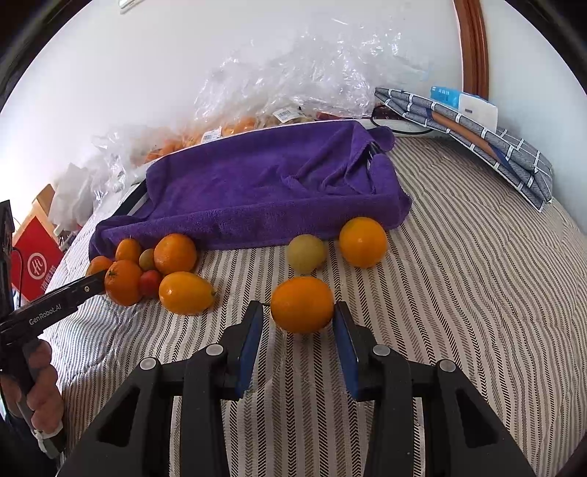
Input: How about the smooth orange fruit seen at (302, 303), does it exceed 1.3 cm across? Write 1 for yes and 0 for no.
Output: 1
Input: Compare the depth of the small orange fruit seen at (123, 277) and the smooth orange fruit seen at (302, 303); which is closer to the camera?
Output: the smooth orange fruit
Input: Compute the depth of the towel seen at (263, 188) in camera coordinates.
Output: 238 mm
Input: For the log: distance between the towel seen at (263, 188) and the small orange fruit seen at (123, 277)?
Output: 168 mm
